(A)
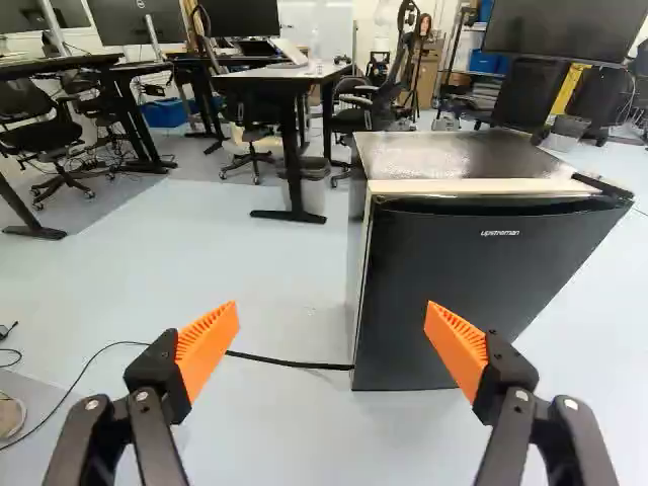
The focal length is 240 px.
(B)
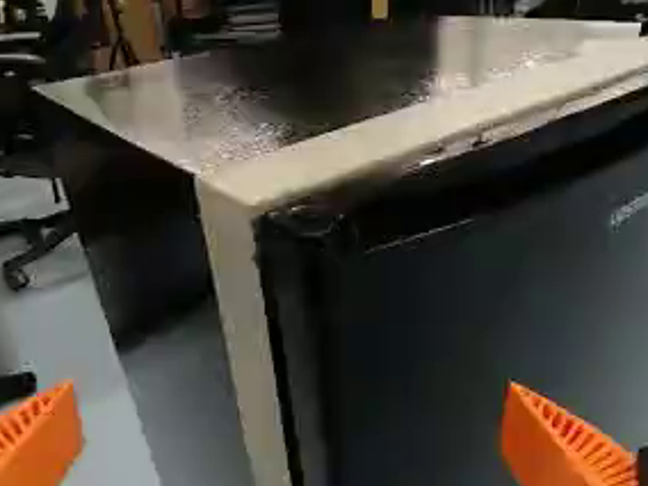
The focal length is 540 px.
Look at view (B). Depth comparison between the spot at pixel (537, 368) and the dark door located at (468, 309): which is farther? It's the spot at pixel (537, 368).
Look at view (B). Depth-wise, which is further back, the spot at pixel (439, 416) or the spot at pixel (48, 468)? The spot at pixel (439, 416) is further away.
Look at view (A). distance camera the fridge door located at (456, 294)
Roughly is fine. 54 cm.
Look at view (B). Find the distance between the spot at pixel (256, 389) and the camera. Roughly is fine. It's 27 cm away.
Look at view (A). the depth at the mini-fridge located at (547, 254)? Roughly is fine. Roughly 47 cm from the viewpoint.
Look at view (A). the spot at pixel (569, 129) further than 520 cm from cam no
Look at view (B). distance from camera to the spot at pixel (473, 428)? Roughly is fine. About 29 cm.
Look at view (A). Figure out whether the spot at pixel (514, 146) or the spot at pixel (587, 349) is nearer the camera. The spot at pixel (514, 146) is closest.
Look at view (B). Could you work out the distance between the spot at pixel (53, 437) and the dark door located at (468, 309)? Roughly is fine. It's about 18 cm.
